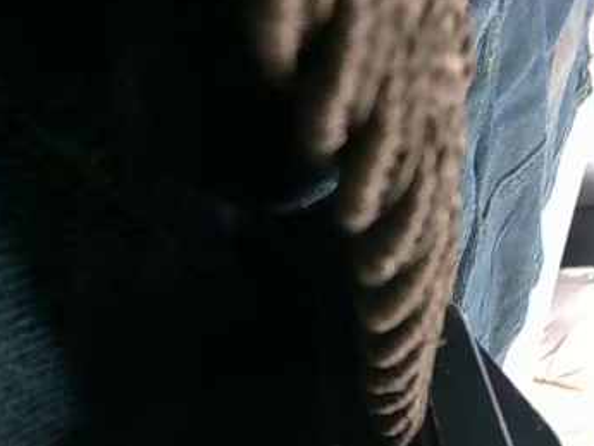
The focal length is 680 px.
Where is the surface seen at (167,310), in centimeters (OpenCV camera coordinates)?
(-1.4, 0.9, 7.1)

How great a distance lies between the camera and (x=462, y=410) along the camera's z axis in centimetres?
6.1

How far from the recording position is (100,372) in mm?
67

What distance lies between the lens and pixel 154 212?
0.068m

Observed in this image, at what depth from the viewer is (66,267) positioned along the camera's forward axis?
0.063 metres

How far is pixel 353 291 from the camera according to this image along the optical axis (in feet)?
0.199

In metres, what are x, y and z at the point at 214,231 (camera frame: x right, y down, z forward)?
(-0.009, 0.001, 0.073)

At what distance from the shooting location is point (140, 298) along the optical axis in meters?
0.069

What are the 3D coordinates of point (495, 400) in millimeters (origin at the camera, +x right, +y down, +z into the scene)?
(19, 17, 63)

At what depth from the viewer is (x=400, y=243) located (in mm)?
57

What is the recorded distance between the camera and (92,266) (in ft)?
0.213

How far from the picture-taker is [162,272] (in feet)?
0.231
